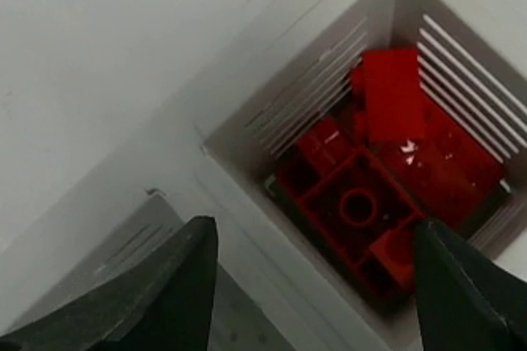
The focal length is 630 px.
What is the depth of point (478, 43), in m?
0.171
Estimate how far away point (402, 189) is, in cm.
22.5
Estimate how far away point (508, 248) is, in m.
0.157
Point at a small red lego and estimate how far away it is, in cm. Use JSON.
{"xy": [386, 77], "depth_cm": 21.7}
